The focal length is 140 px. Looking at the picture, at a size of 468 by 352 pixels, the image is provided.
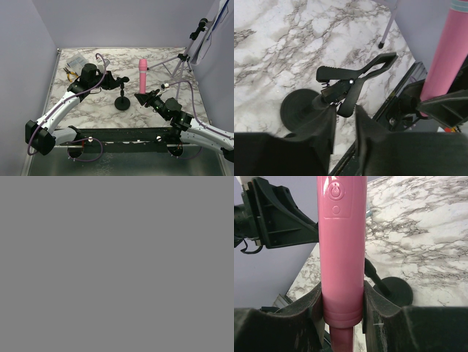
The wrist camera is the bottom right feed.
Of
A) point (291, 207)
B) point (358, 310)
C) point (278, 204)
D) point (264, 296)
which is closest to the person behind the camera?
point (358, 310)

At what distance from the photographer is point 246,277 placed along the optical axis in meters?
0.63

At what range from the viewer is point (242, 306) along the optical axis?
64.1 cm

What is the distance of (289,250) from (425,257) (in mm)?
629

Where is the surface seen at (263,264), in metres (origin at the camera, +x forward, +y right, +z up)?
(0.665, -0.415, 0.002)

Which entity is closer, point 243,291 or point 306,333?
point 306,333

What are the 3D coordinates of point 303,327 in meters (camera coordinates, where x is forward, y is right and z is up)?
(0.065, -0.022, -0.028)

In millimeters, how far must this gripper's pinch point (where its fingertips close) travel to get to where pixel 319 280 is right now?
464

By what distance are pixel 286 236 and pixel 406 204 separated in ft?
1.45

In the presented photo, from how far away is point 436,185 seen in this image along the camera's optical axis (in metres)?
0.46

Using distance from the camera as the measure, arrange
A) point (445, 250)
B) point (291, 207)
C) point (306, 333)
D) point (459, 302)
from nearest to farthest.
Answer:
point (306, 333)
point (291, 207)
point (459, 302)
point (445, 250)

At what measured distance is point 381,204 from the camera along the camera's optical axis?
1.950 feet

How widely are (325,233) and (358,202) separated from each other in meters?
0.03

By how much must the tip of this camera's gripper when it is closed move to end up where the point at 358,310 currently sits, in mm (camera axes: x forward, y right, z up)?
(-45, 11, -13)

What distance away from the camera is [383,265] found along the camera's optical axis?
1.425ft

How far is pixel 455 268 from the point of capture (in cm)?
31.2

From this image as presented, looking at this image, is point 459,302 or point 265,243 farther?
point 459,302

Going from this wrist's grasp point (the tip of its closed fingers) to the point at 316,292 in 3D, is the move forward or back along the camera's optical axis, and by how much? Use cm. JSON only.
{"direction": "back", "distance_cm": 4.0}

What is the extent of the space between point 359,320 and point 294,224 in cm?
17.4

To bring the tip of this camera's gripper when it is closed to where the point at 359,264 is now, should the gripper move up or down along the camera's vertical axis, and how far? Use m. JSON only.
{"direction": "up", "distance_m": 0.020}

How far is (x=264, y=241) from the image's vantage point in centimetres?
21.8

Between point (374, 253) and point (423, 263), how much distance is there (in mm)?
163

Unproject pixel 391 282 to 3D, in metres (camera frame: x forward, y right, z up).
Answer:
(0.368, 0.102, -0.044)

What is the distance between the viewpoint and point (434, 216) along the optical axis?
16.11 inches

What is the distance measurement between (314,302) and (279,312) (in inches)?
0.85

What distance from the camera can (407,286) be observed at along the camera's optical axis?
338 millimetres

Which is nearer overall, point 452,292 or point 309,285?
point 452,292
